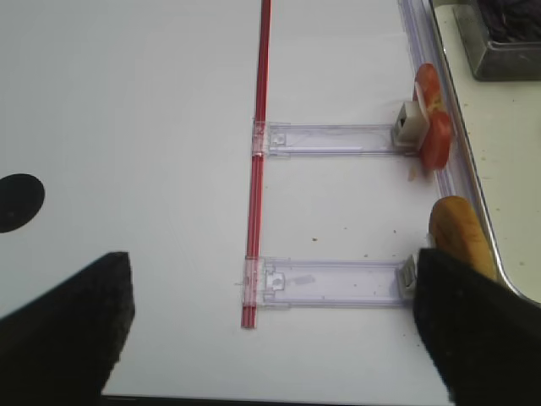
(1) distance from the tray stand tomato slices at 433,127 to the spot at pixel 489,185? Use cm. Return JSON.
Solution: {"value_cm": 8.3}
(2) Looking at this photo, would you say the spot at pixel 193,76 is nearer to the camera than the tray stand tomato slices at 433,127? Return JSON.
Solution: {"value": false}
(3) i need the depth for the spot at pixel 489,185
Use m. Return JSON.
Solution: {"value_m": 0.362}
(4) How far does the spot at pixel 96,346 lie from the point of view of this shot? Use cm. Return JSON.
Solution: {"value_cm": 8.7}
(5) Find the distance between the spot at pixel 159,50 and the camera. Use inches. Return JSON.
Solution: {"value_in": 18.3}
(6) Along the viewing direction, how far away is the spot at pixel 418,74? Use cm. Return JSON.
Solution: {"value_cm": 35.8}
